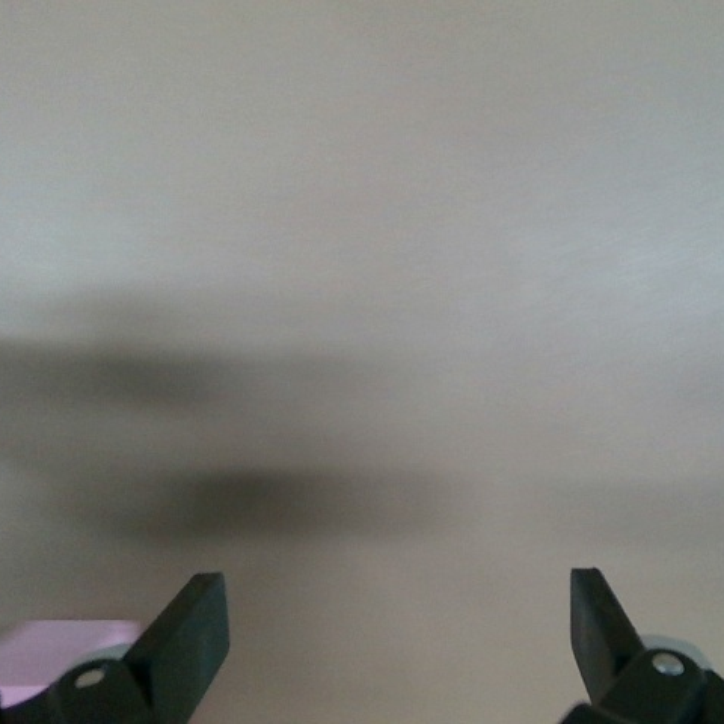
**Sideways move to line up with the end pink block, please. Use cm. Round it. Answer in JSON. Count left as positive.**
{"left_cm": 22}

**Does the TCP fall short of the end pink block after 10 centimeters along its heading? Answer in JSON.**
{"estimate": true}

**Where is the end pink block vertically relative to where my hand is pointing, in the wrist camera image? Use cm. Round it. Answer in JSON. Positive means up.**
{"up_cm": -13}

